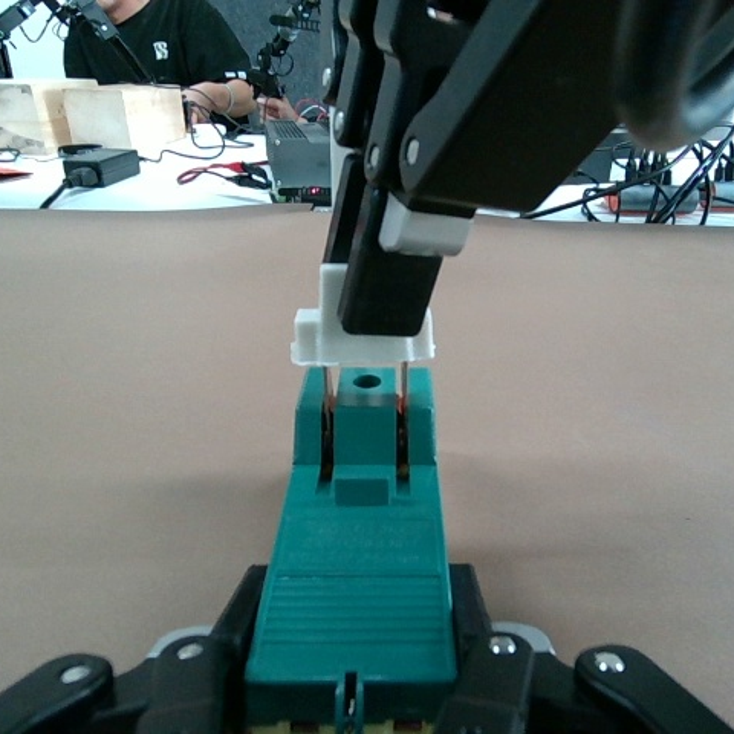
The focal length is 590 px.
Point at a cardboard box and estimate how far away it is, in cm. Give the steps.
Position in the image: (113, 115)
Edge pixels: (69, 119), (184, 119)
Size in pixels = 184 - 69 = 115 px
Real size: about 18.6 cm
Distance from the camera = focal length * real size / size in pixels = 590 * 18.6 / 115 = 95.4 cm
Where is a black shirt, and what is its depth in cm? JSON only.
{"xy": [182, 38], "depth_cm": 157.7}
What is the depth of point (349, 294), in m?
0.149
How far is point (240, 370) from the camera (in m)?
0.287
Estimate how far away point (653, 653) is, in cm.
15.5
